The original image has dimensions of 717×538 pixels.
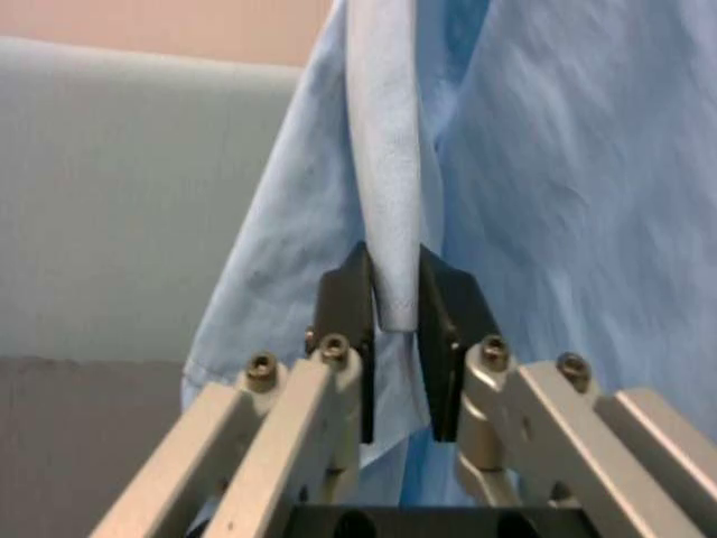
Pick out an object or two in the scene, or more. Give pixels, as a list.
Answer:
- shirt (538, 169)

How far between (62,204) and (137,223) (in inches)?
4.07

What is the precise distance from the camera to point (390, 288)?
0.130 m

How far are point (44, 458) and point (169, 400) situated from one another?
0.130 meters

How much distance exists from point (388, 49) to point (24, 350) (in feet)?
2.219

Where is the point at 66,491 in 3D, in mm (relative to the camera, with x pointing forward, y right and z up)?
(324, -259, -147)

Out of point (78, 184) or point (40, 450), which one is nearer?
point (40, 450)

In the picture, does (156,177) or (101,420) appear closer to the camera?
(101,420)

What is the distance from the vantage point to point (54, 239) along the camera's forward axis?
537mm

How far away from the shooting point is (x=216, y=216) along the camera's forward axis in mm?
573

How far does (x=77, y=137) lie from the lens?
527 mm

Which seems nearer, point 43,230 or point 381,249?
point 381,249

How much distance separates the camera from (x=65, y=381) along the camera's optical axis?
0.485 m

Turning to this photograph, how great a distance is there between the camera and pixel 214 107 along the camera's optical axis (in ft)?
1.823

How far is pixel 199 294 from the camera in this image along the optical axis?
58.1cm

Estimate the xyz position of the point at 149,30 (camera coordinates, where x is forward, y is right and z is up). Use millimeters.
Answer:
(628, -359, 315)

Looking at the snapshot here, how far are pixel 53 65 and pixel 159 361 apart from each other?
1.166ft

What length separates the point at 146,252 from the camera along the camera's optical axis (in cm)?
56.1
